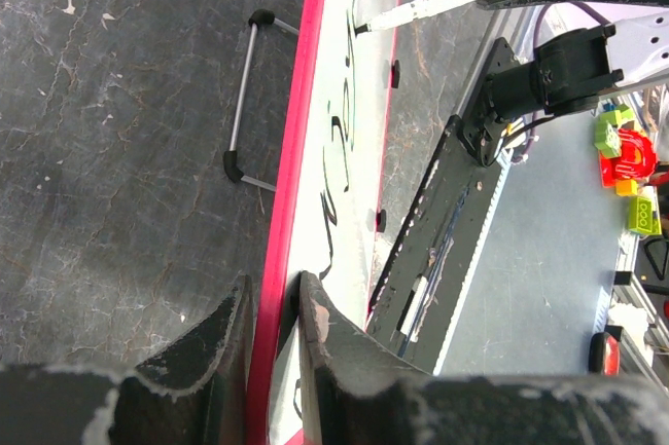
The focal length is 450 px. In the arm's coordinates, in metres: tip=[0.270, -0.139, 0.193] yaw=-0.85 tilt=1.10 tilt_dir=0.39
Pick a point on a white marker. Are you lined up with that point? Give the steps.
White marker: at (434, 0)
Going straight down, the gripper lands at: (129, 284)
Offset right in the image ≈ 0.082 m
Offset up in the image ≈ 0.127 m
Image right, in the arm's axes = (cos(yaw), sin(yaw)) = (cos(-0.85), sin(-0.85)) = (0.660, -0.751)
Image up, in the arm's axes = (-sin(yaw), cos(yaw)) = (0.751, 0.660)
Move = offset right · image right + offset up · image up = 0.082 · (0.660, -0.751) + 0.127 · (0.751, 0.660) = (0.149, 0.022) m
Target = tip + move = (0.270, -0.139) + (0.149, 0.022) = (0.419, -0.117) m
Length of the move = √(0.149² + 0.022²) = 0.151 m
Lined up (within 0.02 m)? 0.151 ≥ 0.02, so no
